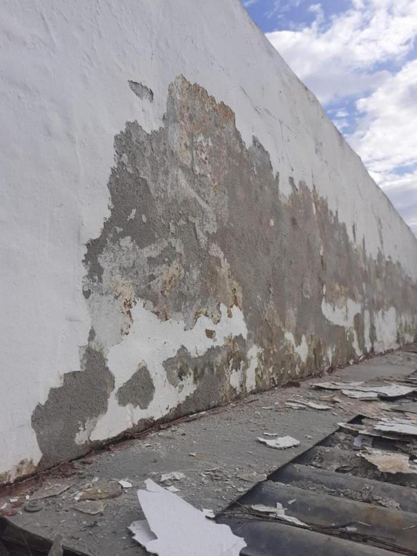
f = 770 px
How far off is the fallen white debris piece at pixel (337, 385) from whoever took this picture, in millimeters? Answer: 3622 mm
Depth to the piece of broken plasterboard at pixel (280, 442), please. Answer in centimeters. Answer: 247.5 cm
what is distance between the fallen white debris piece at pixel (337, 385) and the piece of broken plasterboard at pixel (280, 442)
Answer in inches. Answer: 47.5 in
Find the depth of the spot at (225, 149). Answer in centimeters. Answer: 312.1 cm
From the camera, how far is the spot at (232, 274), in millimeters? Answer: 3094 mm
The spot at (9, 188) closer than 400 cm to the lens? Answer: Yep
